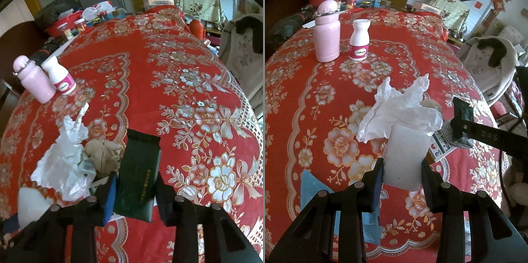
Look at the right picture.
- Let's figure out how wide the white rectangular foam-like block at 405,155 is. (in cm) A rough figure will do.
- 4 centimeters
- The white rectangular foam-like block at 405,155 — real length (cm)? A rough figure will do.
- 6 centimeters
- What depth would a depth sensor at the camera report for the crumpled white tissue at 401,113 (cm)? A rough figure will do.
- 18 centimeters
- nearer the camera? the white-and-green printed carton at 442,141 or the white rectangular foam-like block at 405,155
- the white rectangular foam-like block
